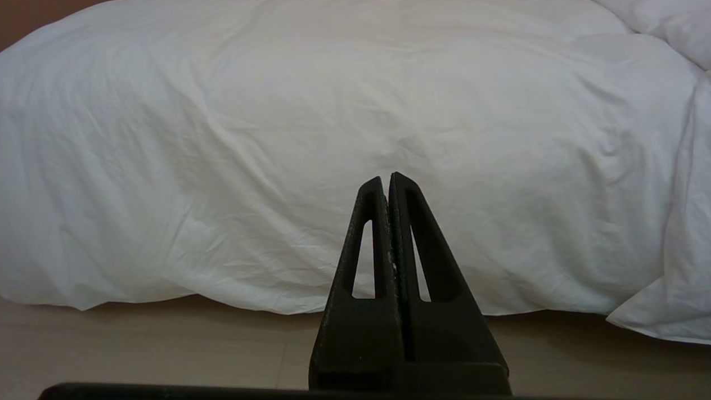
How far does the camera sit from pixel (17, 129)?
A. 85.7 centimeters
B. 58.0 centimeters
B. 58.0 centimeters
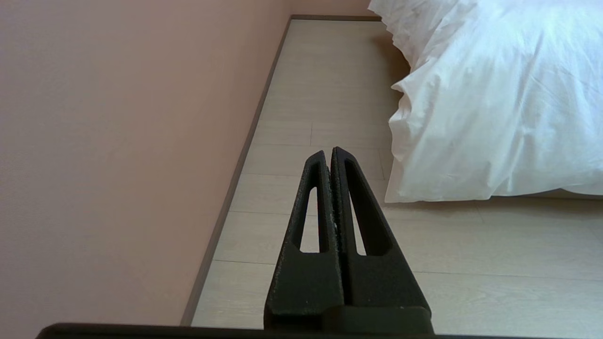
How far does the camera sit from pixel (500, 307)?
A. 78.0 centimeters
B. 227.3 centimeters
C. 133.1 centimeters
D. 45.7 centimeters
A. 78.0 centimeters
